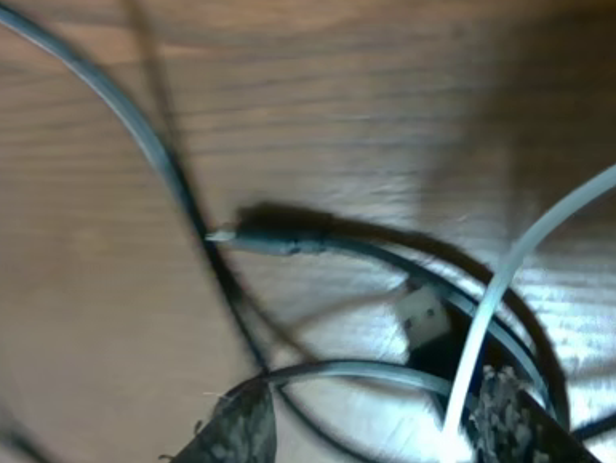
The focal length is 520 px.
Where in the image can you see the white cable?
[552, 218]

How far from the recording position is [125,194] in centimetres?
16.8

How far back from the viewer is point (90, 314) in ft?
0.635

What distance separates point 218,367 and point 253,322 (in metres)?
0.025

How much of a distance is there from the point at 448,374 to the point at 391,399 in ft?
0.065

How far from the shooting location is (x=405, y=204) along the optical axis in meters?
0.124

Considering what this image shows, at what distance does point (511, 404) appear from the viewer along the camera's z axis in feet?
0.255

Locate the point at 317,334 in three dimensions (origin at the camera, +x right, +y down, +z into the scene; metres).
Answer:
(0.003, 0.029, 0.147)

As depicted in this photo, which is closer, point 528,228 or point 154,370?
point 528,228

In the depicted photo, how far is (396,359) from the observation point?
137 millimetres

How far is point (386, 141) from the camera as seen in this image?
0.122 meters

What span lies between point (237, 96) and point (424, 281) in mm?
67

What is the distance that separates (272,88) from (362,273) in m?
0.052

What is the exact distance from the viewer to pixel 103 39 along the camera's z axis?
0.506 feet

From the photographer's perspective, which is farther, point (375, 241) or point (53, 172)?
point (53, 172)

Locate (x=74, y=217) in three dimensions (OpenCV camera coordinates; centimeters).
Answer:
(-7.7, -0.5, 18.3)

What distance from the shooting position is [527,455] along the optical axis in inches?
2.72

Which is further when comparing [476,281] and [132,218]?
[132,218]
